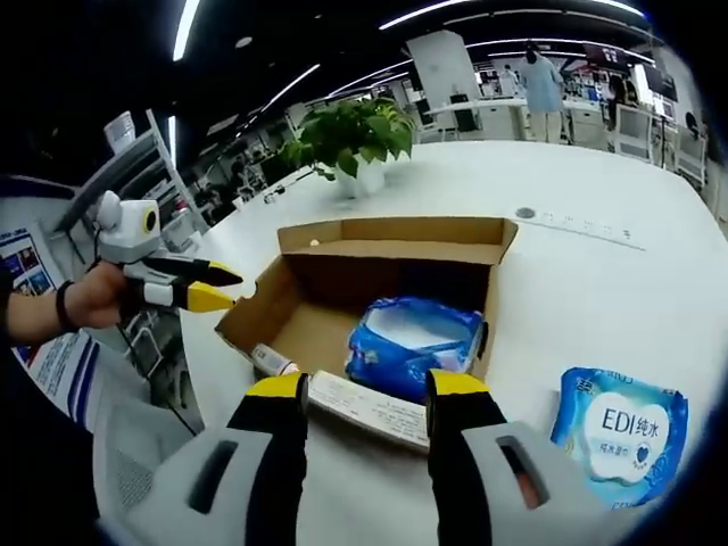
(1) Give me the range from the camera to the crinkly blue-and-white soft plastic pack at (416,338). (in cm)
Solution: 20.0 centimetres
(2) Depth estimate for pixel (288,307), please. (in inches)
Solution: 13.9 inches
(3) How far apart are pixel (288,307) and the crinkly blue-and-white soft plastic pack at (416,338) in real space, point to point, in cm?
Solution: 22.3 centimetres
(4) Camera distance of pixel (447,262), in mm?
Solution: 208 millimetres
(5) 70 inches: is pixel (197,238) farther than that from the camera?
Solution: no
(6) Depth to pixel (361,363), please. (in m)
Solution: 0.205 metres
